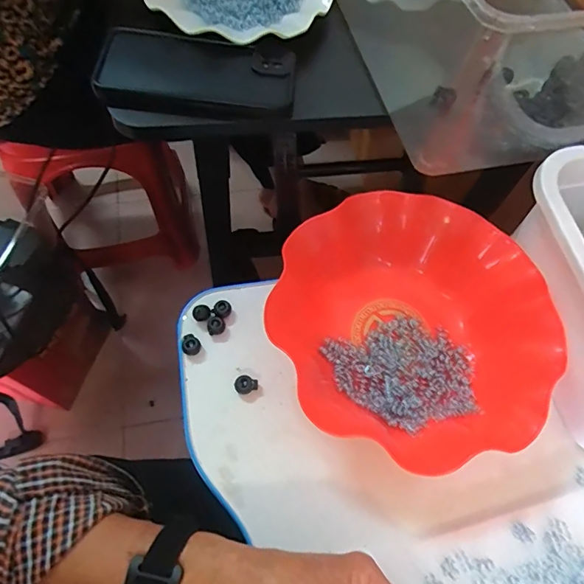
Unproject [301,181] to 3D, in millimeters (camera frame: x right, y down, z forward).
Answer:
(13, -139, 570)

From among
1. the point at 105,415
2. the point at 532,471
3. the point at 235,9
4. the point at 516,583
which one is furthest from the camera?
the point at 105,415

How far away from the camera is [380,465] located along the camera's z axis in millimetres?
356

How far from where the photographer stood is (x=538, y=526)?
1.110 ft

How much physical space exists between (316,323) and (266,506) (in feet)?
0.48

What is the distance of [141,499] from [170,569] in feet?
0.31

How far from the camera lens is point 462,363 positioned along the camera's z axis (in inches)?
15.49

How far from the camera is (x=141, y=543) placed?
0.30 meters

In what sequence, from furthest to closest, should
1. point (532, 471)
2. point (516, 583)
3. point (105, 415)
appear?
point (105, 415)
point (532, 471)
point (516, 583)

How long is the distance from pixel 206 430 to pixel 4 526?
14.4 centimetres

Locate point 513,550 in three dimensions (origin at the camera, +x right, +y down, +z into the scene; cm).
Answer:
(16.2, 18.9, 33.0)

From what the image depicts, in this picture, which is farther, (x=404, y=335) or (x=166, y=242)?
(x=166, y=242)

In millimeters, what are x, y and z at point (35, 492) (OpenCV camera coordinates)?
(-177, 138, 311)

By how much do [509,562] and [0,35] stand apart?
2.541 ft

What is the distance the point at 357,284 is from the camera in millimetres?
430

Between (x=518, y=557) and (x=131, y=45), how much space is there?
50.5 centimetres

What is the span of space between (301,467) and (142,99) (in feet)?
1.06

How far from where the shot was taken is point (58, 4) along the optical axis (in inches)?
23.14

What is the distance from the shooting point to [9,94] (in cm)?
62.2

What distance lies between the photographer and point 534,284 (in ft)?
1.22

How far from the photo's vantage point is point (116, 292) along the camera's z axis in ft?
3.52

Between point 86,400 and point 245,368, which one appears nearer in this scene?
point 245,368
